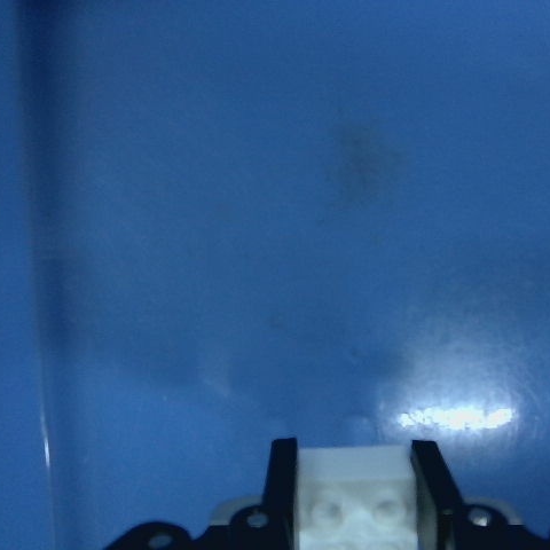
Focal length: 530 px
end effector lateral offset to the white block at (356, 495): 0.2 centimetres left
